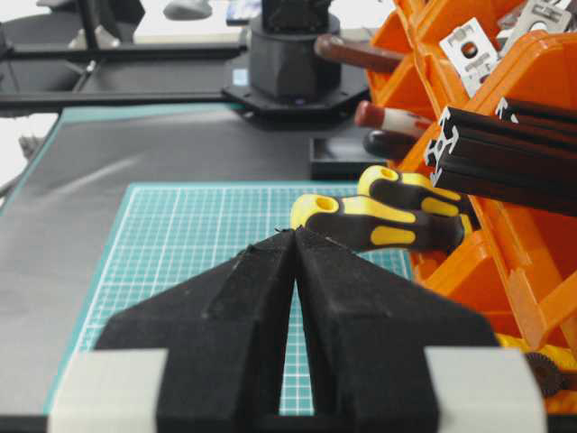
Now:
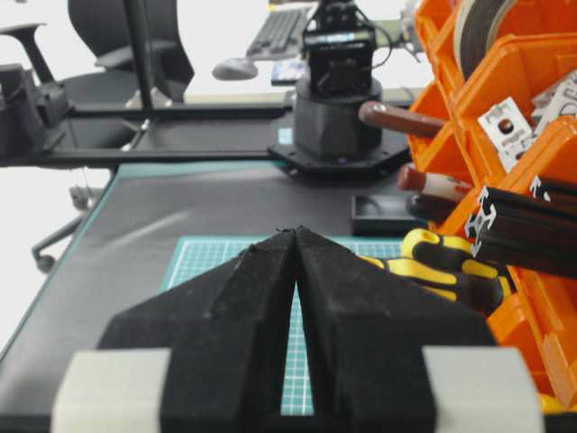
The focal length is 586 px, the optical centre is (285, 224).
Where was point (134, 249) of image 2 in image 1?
[80, 197]
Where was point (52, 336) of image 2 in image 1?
out of view
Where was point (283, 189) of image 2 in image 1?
[239, 133]
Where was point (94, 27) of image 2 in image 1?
out of view
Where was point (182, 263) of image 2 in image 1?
[131, 212]
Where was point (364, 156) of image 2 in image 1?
[322, 97]
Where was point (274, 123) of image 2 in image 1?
[229, 63]
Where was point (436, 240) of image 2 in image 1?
[395, 177]
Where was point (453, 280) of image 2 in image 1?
[412, 219]
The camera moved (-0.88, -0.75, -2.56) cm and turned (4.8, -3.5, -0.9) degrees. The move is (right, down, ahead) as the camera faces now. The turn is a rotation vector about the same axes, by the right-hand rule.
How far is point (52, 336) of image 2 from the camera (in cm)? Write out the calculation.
Same point in image 1: out of view, so can't triangulate
Depth by eye ≈ 53.6 cm
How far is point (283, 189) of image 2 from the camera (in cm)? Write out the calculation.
Same point in image 1: (239, 133)
Lens distortion: small
Without the rotation = (239, 133) rotated by (-4.8, 3.5, 0.9) degrees = (276, 183)
Disparity in x = 276 - 283 = -7 px, too small to triangulate
Depth by eye ≈ 72.7 cm
